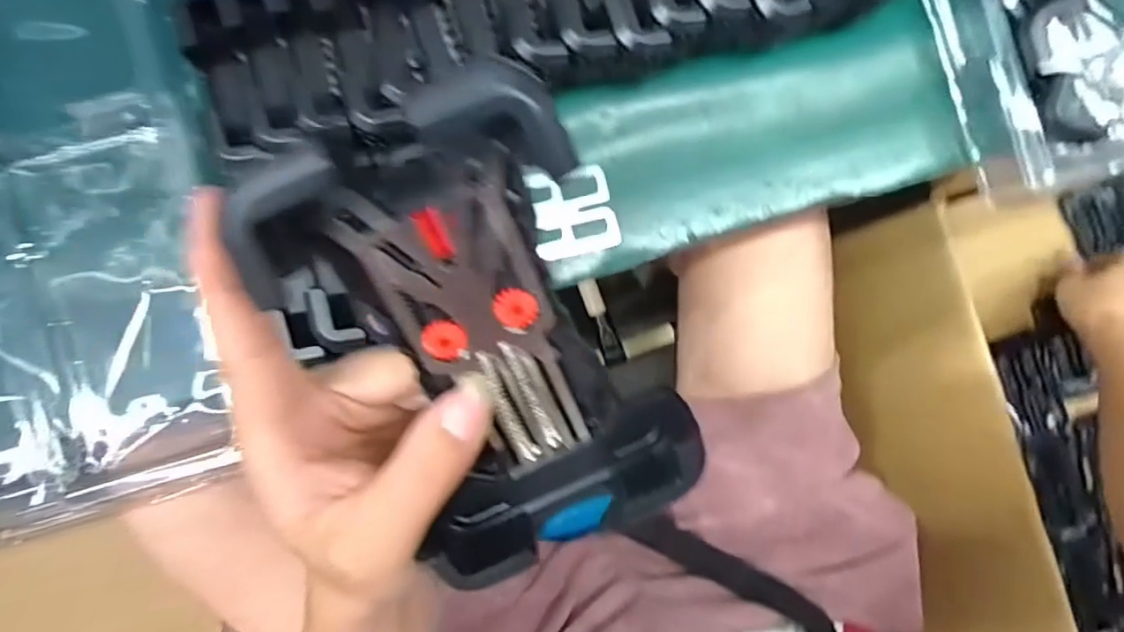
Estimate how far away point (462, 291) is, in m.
0.160
